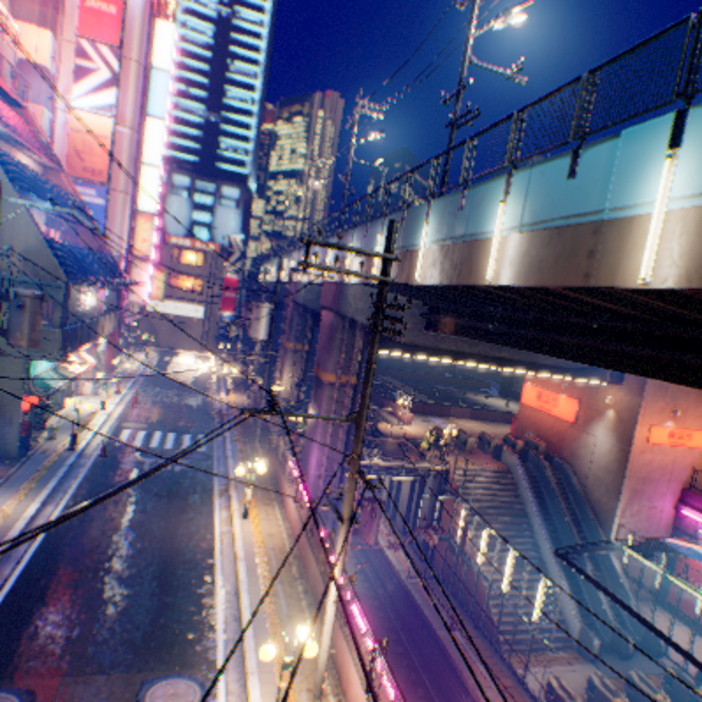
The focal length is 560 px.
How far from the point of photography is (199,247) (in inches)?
2744

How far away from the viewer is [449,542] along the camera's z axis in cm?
3026

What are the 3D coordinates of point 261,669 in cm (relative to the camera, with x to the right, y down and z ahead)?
(-196, 719, 1246)

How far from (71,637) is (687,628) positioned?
30131 mm

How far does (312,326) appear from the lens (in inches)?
1575

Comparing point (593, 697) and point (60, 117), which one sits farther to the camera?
point (60, 117)

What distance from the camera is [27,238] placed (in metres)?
23.7

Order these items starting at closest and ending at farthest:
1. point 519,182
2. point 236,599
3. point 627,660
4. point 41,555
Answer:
1. point 519,182
2. point 236,599
3. point 41,555
4. point 627,660

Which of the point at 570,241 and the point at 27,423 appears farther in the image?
the point at 27,423

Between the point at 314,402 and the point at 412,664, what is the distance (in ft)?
42.8

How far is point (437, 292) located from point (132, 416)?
2253 centimetres

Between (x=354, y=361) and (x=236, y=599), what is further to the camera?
(x=354, y=361)

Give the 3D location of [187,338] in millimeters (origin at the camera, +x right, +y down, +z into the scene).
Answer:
(-19100, -1148, 70623)

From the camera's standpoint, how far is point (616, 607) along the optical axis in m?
27.7

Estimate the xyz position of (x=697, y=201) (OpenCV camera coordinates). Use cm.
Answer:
(473, -202, 731)

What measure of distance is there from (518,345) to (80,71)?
38.3 metres

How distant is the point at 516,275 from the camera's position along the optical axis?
11.8 metres

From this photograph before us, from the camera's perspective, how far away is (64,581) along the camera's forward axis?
51.6ft

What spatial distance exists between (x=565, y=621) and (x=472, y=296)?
60.0ft

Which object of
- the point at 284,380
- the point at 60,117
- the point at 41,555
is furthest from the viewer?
the point at 60,117

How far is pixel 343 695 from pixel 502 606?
14870 mm

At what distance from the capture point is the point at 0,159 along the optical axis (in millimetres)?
24257

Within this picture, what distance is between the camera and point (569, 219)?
33.5 feet
